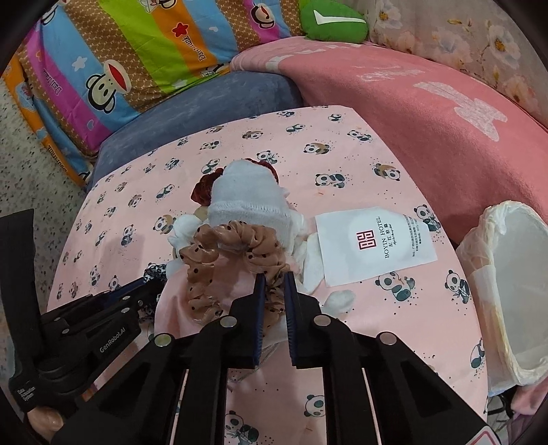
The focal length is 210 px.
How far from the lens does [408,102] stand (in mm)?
274

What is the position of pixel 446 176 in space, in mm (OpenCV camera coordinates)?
(306, -96, 279)

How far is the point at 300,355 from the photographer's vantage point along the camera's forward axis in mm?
65

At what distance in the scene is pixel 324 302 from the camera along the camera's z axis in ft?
0.526

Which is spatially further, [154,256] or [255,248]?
[154,256]

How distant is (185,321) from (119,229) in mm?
249

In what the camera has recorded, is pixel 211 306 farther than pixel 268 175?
No

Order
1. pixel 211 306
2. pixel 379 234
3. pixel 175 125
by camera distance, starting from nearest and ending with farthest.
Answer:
pixel 211 306 → pixel 379 234 → pixel 175 125

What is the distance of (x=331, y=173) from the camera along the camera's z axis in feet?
0.786

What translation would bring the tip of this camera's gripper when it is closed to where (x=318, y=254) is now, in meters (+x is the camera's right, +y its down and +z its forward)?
(0.037, -0.015, 0.057)

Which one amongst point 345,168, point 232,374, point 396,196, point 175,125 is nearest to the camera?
point 232,374

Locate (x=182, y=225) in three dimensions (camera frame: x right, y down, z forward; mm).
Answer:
(-75, -4, 161)

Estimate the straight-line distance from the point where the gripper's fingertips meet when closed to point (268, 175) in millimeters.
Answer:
74

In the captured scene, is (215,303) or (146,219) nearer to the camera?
(215,303)

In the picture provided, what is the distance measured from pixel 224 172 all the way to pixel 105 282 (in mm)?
236

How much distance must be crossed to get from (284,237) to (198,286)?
0.062 metres

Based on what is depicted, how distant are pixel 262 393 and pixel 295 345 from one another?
0.102m

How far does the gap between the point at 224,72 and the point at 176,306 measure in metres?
1.008

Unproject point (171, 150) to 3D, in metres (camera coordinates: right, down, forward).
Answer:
(-0.203, -0.158, 0.361)

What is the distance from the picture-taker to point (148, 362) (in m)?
0.052

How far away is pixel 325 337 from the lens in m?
0.071

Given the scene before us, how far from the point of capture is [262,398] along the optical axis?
0.125 metres

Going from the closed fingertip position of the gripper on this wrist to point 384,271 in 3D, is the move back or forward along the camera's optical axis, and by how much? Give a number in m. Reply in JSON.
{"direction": "forward", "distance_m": 0.033}

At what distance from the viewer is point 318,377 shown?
12.8 centimetres

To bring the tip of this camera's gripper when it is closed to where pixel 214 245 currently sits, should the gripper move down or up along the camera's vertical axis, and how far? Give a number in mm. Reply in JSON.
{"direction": "up", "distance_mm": 28}

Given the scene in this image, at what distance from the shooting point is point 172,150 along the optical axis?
36.0 centimetres

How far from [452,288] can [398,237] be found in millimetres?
76
